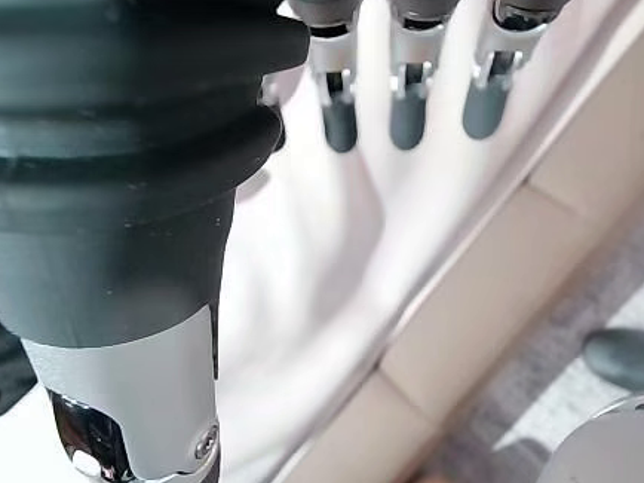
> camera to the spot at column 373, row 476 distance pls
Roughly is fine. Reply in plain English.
Roughly 414 millimetres.
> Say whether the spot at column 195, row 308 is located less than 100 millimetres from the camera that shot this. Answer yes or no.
yes
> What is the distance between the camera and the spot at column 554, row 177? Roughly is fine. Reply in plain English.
It's roughly 374 millimetres from the lens.
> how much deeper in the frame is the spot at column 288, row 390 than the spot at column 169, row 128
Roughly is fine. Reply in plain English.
The spot at column 288, row 390 is 308 millimetres farther back.
